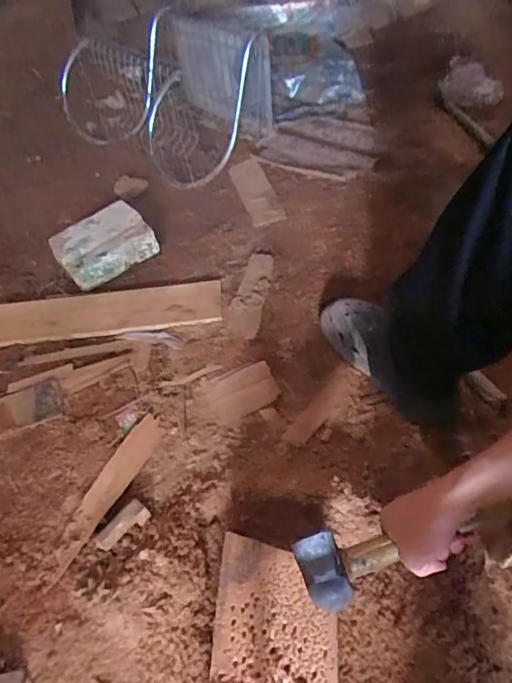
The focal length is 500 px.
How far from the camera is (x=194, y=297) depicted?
91.2 centimetres

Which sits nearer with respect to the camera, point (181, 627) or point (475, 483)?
point (475, 483)

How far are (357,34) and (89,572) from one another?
1881 mm

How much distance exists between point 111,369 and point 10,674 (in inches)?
16.57

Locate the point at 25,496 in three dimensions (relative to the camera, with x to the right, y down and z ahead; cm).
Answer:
(-32.5, 21.9, 70.4)

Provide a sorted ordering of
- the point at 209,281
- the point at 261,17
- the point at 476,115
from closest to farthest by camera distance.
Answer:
the point at 209,281 → the point at 476,115 → the point at 261,17

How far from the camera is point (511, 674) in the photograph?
20.38 inches

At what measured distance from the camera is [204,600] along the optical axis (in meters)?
0.58

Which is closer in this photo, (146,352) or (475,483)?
(475,483)

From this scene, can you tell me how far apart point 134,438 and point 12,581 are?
0.752 feet

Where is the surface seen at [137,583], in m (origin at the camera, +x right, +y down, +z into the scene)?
(-0.141, 0.287, 0.588)

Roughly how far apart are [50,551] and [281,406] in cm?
36.8

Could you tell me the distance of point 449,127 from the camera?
1.42 meters

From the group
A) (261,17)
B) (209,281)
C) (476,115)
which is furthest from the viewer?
(261,17)

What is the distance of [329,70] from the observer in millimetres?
1553

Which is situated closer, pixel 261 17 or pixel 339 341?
pixel 339 341

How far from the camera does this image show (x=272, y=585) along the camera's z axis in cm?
53.1

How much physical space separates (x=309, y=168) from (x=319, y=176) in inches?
1.55

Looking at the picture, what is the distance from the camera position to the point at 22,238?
1.10 m

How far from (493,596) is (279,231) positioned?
0.74 metres

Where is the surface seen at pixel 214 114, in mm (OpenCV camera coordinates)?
(-118, -643, 1435)

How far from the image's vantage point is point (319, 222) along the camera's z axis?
3.503 feet

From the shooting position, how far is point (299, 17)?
1776 millimetres
